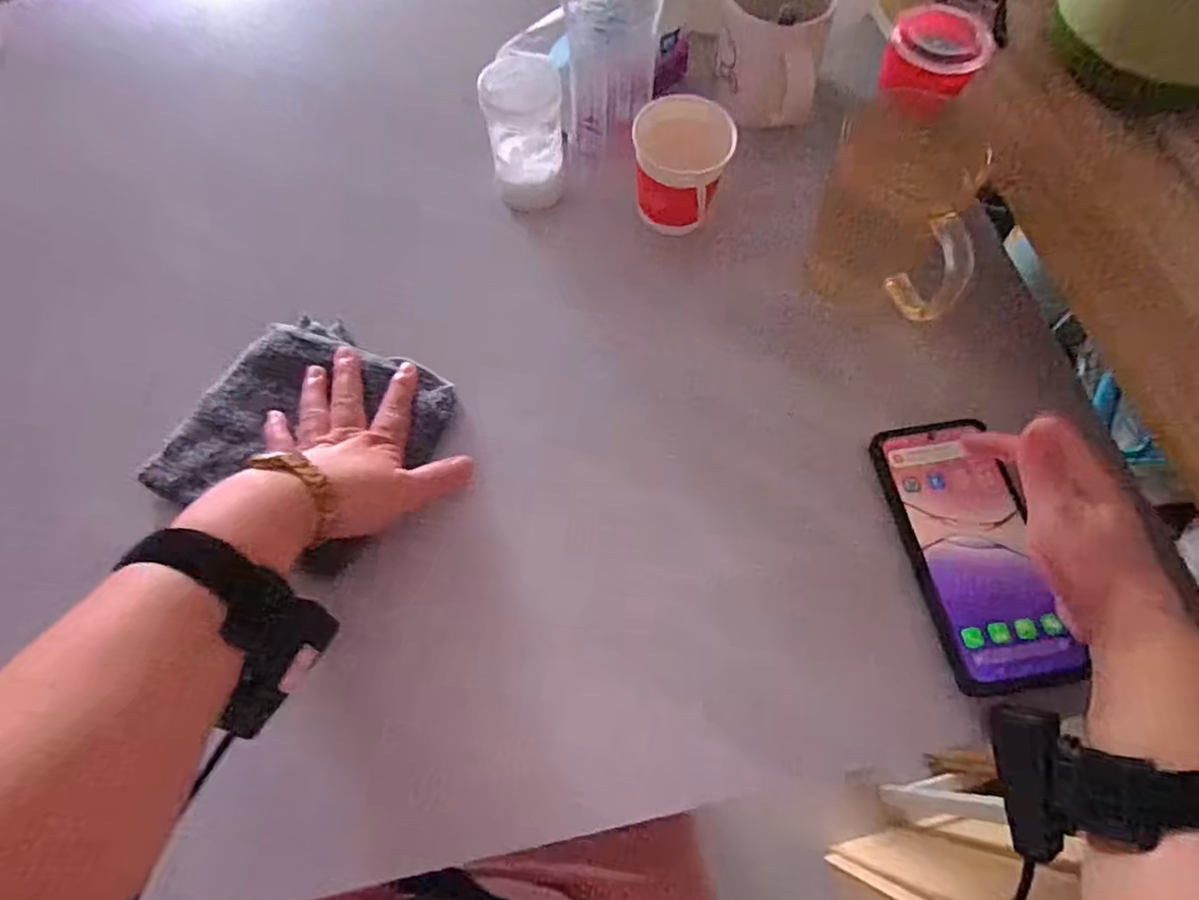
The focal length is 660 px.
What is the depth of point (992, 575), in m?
0.385
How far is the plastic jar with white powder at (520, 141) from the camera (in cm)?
47.4
